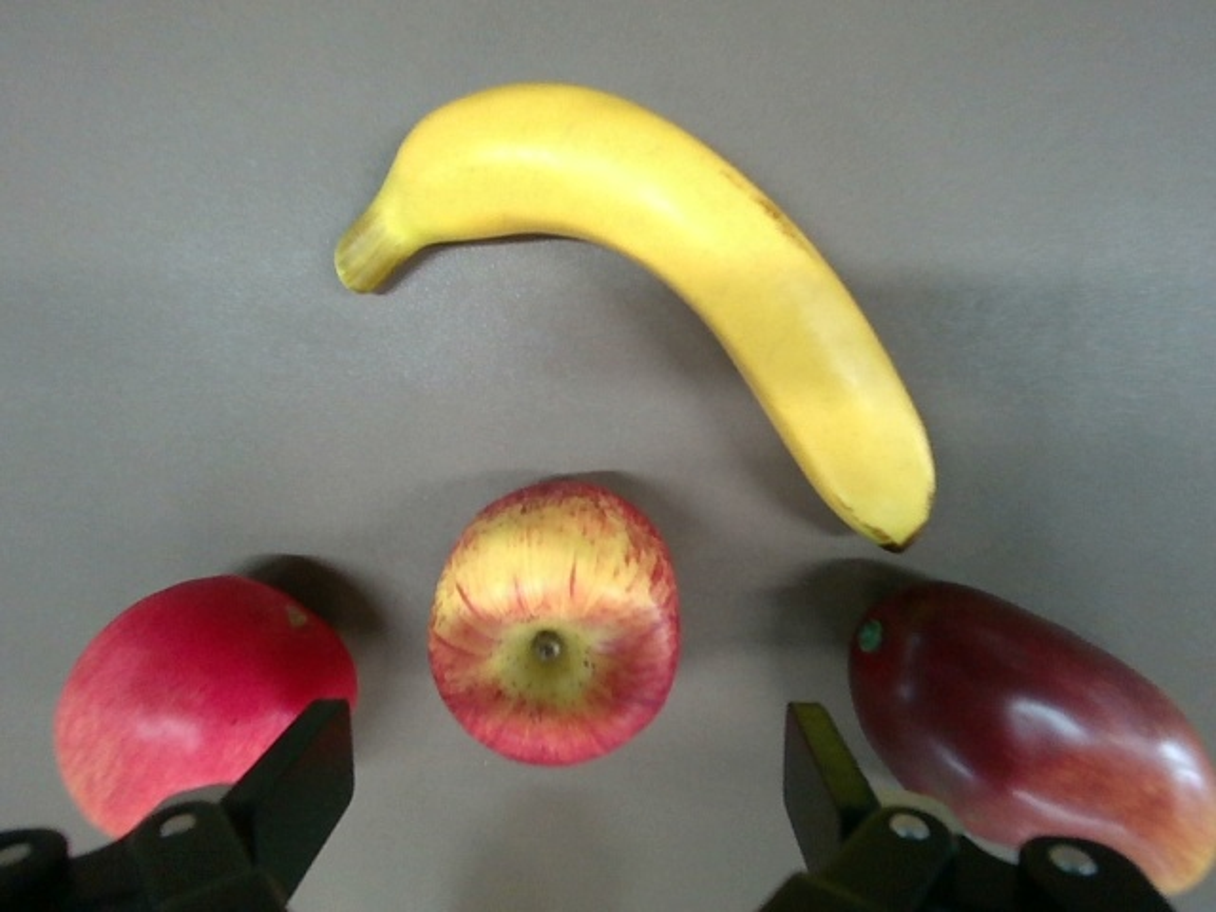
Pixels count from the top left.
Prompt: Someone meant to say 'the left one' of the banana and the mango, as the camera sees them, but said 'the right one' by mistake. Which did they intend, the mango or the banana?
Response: the banana

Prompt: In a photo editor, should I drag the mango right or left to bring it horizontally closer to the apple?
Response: left

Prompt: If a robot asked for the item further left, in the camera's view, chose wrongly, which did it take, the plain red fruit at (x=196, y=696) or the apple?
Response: the apple

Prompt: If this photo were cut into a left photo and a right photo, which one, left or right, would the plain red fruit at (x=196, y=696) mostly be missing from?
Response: right

